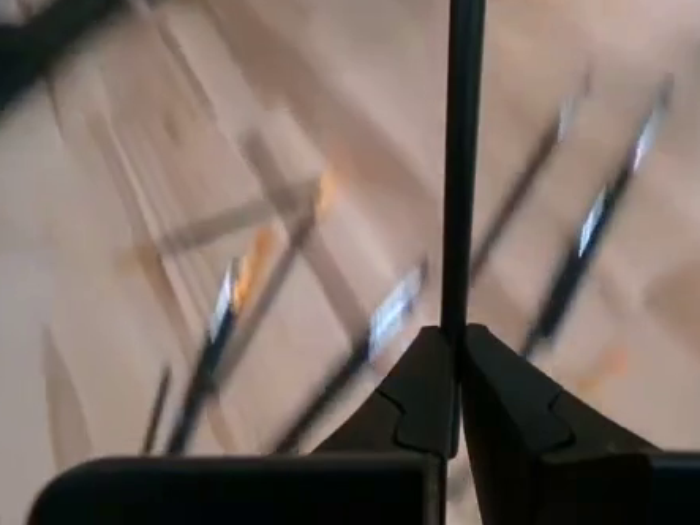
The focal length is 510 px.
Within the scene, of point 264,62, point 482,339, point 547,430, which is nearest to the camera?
point 547,430

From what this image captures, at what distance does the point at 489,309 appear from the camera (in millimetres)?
261

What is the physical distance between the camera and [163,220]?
0.384 meters

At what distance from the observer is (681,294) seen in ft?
0.731

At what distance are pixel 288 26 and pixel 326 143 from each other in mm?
119

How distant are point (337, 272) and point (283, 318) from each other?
4.3cm

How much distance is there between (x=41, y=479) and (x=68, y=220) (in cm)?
19.1

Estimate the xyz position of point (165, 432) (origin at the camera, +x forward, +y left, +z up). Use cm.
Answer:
(32.4, 11.1, -10.3)

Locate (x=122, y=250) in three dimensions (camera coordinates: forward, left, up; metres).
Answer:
(0.393, 0.164, 0.009)

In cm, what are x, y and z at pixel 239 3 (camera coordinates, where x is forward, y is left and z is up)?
(43.0, 9.0, 21.3)

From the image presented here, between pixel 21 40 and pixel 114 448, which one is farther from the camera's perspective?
pixel 21 40

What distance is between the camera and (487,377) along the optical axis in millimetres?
77

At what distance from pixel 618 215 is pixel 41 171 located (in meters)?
0.460

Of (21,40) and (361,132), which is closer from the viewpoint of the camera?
(361,132)

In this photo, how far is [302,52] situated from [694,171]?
0.899 ft

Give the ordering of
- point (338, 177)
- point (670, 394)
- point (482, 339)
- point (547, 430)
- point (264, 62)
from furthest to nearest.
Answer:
point (264, 62)
point (338, 177)
point (670, 394)
point (482, 339)
point (547, 430)

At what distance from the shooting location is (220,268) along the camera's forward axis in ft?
1.140

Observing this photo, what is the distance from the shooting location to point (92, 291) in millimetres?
392

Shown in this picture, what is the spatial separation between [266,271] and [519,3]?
0.767ft

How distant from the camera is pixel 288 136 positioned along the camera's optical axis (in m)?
0.359

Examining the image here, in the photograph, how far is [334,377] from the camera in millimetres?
287

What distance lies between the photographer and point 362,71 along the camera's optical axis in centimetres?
35.0

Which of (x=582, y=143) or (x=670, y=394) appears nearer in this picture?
(x=670, y=394)
